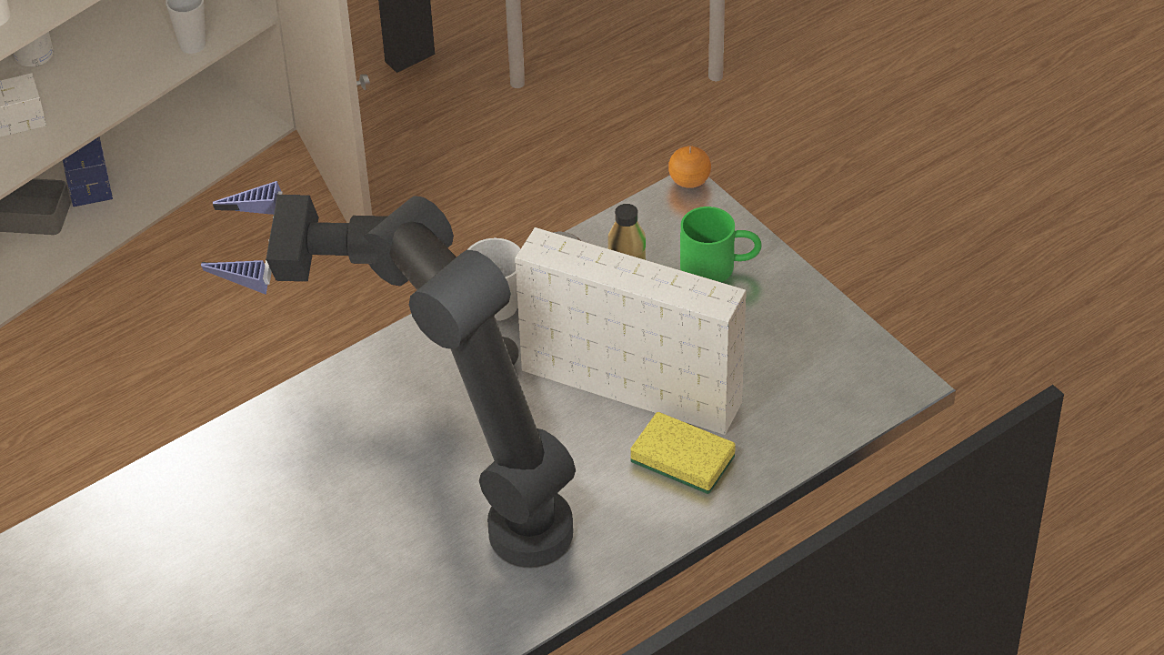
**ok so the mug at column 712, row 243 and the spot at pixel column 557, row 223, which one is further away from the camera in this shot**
the spot at pixel column 557, row 223

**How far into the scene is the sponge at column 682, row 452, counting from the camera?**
about 10.1 ft

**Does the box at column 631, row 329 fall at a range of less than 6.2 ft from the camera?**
no

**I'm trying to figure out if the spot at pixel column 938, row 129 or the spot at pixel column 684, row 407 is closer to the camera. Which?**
the spot at pixel column 684, row 407

